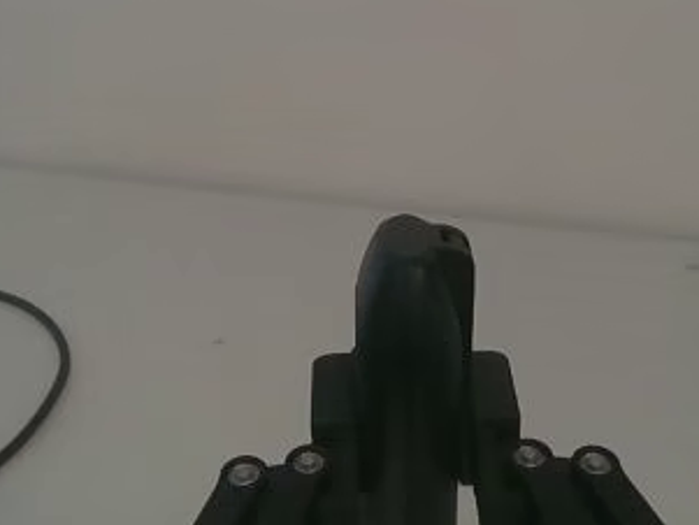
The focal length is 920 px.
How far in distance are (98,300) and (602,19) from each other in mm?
306

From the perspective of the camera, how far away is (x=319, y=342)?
16.58 inches

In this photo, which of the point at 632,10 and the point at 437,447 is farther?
the point at 632,10

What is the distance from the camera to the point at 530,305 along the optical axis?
17.89 inches

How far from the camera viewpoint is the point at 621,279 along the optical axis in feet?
1.552

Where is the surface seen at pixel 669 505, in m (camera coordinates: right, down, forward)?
(0.121, 0.091, 0.347)

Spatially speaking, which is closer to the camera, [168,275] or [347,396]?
[347,396]

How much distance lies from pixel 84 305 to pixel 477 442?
1.063 ft

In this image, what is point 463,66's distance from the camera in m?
0.519

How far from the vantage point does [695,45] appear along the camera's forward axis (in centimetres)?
49.6

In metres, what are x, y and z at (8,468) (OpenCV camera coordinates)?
(-0.130, 0.078, 0.356)

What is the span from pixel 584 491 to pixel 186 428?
0.252 meters

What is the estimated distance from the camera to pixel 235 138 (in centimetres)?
55.8

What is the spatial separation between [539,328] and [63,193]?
0.281m

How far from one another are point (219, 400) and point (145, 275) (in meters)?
0.106

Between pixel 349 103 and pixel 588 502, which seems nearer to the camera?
pixel 588 502

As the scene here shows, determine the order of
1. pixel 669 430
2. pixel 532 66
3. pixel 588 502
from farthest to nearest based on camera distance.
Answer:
pixel 532 66
pixel 669 430
pixel 588 502

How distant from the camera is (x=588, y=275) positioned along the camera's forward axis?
1.571 feet

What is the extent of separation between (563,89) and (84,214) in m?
0.280

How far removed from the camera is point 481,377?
0.528 ft

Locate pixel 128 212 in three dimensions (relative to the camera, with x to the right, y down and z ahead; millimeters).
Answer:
(-123, -29, 514)

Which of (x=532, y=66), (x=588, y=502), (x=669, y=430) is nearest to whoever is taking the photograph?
(x=588, y=502)

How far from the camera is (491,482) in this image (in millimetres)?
151
